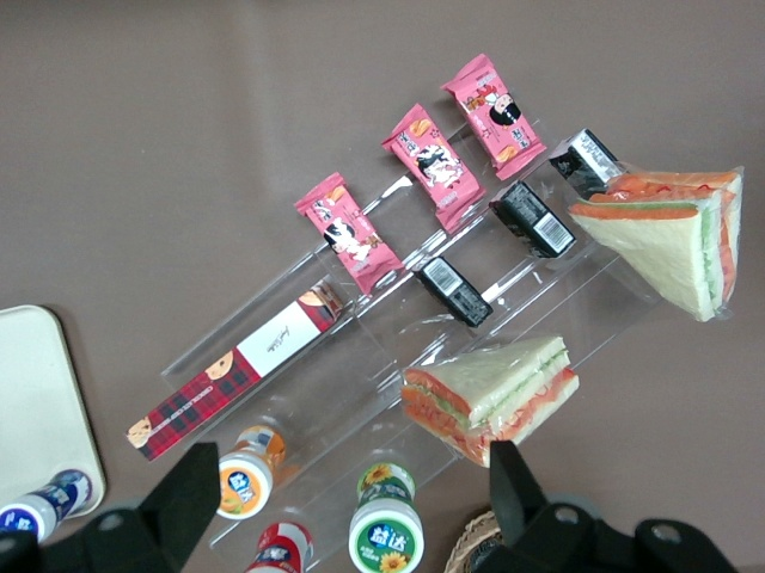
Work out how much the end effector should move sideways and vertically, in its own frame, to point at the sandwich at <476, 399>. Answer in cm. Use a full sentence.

In the gripper's frame, pointing the fingers straight at the sandwich at <476, 399> calls for a shift of 6.8 centimetres to the right and 4.0 centimetres down.

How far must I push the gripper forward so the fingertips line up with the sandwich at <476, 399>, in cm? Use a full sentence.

The remaining forward travel before the fingers are even with the sandwich at <476, 399> is 14.7 centimetres.

